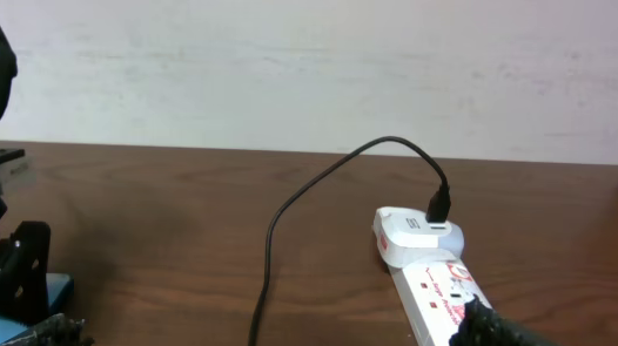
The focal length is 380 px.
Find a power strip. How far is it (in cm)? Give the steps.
Location: (420, 246)
Edge pixels: (404, 306), (473, 278)
Apparent size = sqrt((473 - 404)**2 + (306 - 278)**2) = 74 px
Actual size ~ 6.1 cm
Distance = focal length * actual size / apparent size = 380 * 6.1 / 74 = 31.3 cm
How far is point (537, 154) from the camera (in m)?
0.598
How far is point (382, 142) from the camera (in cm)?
59.0
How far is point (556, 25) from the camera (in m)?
0.503
